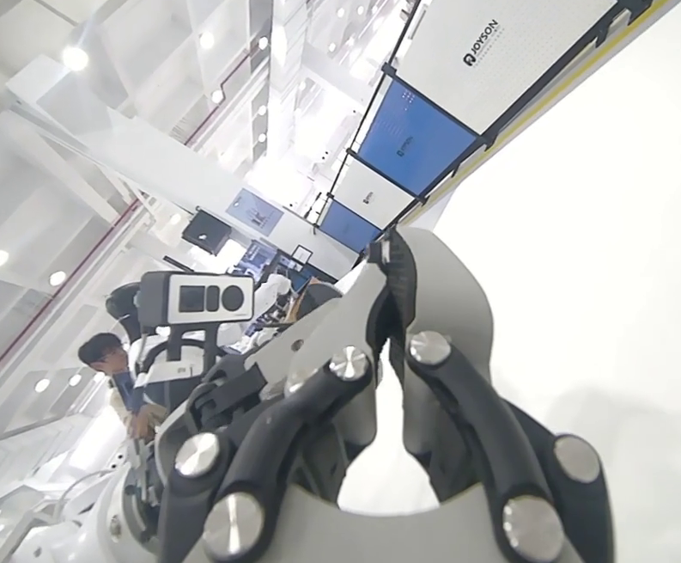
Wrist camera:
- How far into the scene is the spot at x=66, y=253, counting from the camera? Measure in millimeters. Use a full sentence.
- The distance between the lens and the spot at x=66, y=253 is 7746 millimeters.
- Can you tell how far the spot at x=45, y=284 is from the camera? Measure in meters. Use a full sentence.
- In camera coordinates, the spot at x=45, y=284 has a depth of 7.732 meters.
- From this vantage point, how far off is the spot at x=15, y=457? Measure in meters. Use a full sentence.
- Measured from the camera, the spot at x=15, y=457 is 7.716 meters away.
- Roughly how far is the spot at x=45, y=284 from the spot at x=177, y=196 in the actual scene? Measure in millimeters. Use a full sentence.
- The vector from the spot at x=45, y=284 to the spot at x=177, y=196 has a length of 3964 millimeters.
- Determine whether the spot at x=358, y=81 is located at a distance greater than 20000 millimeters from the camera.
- no
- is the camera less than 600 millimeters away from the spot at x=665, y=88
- yes
